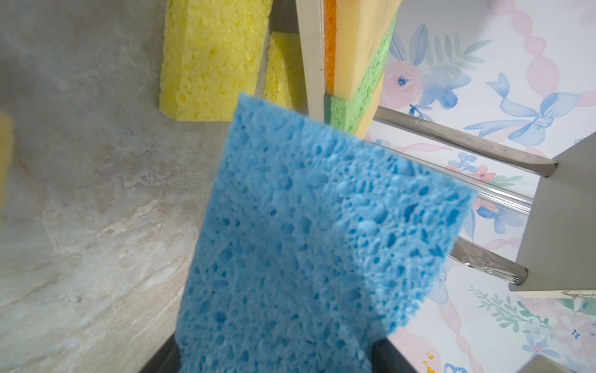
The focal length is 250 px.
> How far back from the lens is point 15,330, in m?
0.109
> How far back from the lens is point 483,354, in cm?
61.6
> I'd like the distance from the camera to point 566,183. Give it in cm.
34.7
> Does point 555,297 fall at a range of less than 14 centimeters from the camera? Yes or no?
No
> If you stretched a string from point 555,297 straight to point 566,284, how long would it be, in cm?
3.0
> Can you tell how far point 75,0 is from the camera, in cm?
9.2
